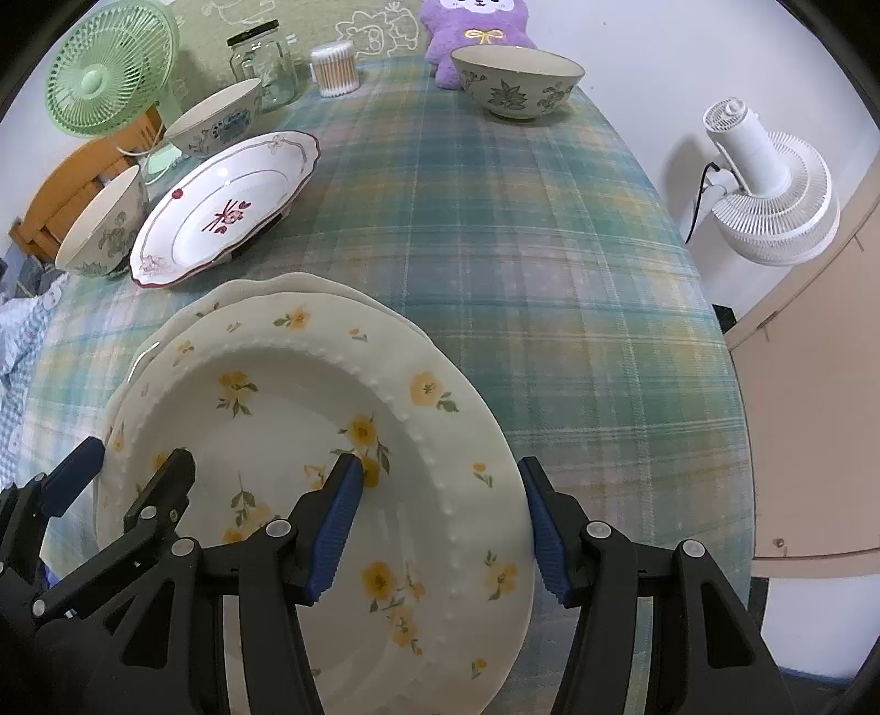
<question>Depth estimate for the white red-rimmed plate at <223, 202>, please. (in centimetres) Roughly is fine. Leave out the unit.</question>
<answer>22</answer>
